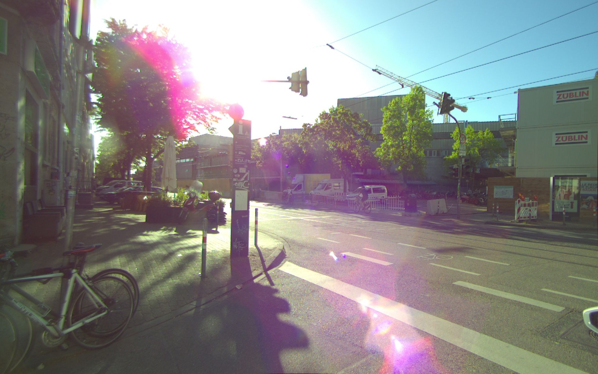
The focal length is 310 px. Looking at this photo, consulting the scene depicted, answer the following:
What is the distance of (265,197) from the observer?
137 feet

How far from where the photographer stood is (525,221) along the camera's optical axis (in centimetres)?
1540

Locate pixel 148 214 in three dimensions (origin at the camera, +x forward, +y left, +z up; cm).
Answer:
(1121, 560, -87)

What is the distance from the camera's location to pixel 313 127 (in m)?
33.9

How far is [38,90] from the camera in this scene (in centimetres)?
777

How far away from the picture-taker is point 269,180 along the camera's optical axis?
46.4 meters

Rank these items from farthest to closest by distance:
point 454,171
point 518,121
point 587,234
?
point 518,121 > point 454,171 > point 587,234

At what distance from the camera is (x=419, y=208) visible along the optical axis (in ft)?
77.4

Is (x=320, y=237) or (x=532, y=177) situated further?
(x=532, y=177)

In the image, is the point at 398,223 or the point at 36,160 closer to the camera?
the point at 36,160

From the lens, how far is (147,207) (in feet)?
36.7

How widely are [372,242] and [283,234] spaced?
2979 millimetres

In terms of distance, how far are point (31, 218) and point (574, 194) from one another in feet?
87.0

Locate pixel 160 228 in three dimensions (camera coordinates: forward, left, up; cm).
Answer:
(974, 447, -119)

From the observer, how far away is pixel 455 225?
13285 mm

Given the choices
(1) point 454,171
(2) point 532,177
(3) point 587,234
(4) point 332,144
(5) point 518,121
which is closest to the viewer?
(3) point 587,234

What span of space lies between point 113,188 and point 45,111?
71.0 ft

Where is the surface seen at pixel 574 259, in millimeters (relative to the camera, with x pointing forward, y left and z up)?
(7080, -6316, -1557)

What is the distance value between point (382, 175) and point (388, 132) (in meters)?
16.0

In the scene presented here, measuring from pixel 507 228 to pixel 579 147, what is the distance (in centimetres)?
1364

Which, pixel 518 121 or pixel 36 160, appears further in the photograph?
pixel 518 121

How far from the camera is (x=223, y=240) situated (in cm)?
816

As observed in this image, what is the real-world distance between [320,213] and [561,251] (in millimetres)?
11616
